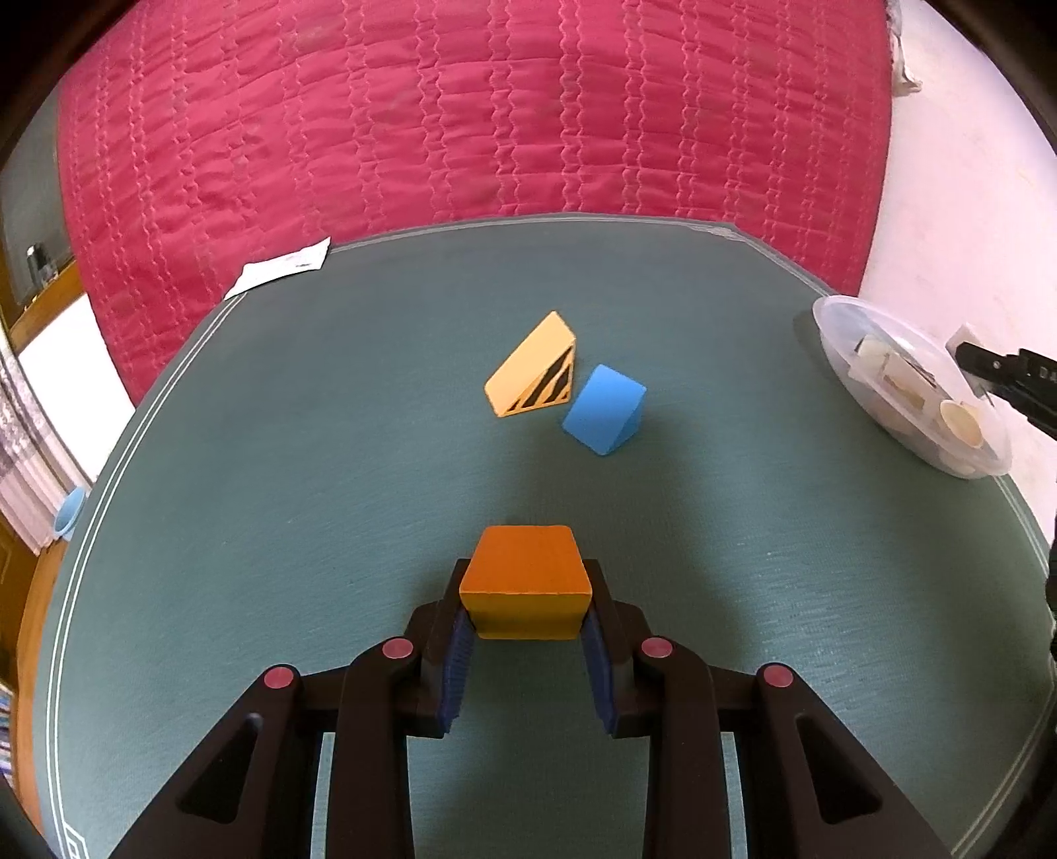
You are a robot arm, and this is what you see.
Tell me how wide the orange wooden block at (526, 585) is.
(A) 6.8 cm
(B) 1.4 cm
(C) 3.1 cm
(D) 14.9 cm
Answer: C
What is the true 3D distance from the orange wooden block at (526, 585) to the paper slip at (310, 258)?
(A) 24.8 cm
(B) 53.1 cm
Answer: B
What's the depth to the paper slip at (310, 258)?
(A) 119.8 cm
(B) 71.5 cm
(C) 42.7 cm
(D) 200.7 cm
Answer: C
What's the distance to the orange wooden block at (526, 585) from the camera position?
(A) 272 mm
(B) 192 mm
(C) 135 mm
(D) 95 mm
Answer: D
